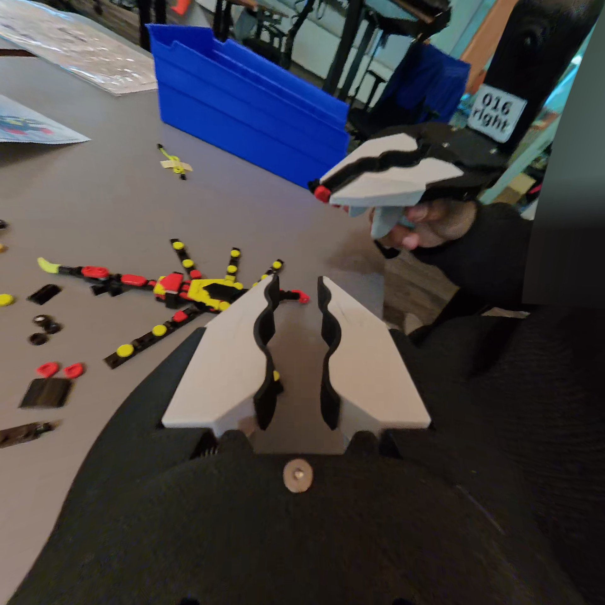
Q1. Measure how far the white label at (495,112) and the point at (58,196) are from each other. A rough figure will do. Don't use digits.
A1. thirty-eight centimetres

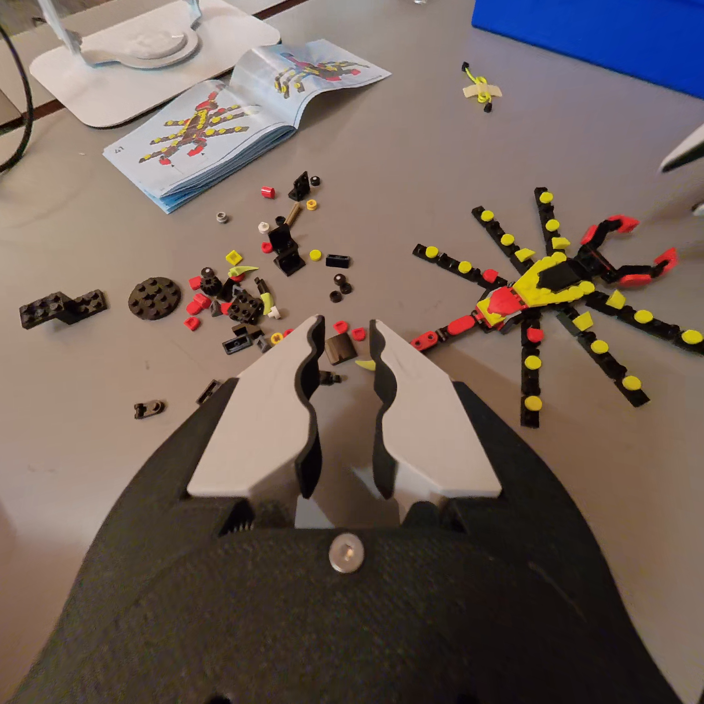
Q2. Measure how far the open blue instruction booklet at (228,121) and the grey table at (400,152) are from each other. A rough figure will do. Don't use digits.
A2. fifteen centimetres

